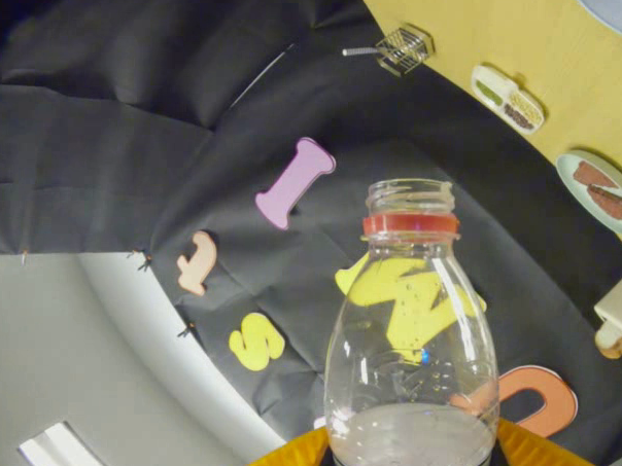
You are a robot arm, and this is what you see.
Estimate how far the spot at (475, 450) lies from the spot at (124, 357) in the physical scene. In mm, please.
approx. 1659 mm
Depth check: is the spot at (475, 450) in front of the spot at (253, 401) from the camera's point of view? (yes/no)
yes
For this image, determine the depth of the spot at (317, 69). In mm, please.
approx. 946 mm
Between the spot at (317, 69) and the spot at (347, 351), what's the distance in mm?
approx. 1062 mm
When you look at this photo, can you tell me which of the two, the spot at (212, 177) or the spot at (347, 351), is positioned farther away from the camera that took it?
the spot at (212, 177)
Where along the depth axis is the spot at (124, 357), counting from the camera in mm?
approx. 1312 mm
